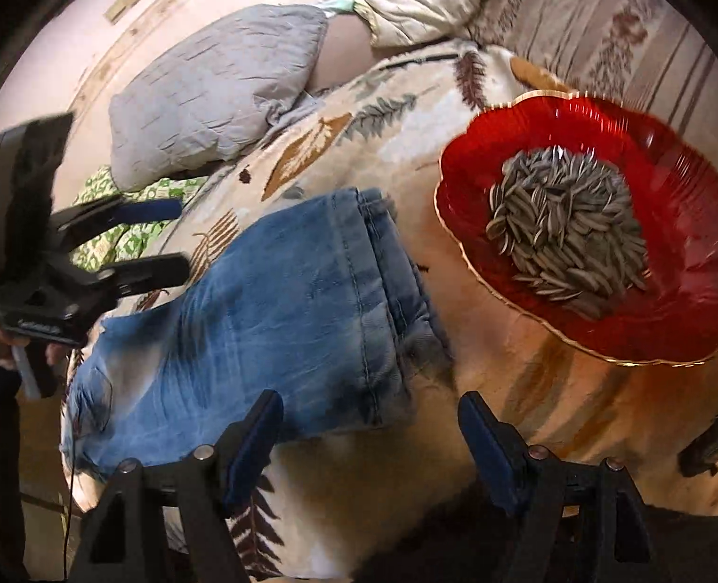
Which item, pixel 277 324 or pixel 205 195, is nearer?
pixel 277 324

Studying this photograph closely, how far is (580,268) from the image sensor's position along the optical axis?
0.126 metres

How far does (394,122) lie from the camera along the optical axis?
300 millimetres

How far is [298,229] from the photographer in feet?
0.610

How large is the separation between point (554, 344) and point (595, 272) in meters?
0.049

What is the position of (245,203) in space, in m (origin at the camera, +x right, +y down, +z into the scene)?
(-0.153, -0.122, 0.359)

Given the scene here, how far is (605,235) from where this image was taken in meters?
0.124

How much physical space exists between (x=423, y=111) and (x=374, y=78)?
0.734 ft

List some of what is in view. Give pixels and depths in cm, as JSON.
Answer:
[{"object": "leaf-patterned blanket", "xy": [363, 125], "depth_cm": 28.7}, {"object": "grey pillow", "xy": [213, 92], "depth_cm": 38.7}]

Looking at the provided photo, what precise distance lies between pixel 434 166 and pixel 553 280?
0.464 feet

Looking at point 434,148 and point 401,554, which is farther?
point 434,148

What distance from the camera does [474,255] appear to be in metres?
0.122

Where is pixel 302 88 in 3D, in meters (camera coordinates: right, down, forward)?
(-0.113, -0.406, 0.464)

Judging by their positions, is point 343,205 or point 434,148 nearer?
point 343,205

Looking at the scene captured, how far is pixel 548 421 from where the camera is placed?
106mm

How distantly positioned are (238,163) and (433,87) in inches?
13.99

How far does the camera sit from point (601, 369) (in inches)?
4.08

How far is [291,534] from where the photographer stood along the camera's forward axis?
129 millimetres
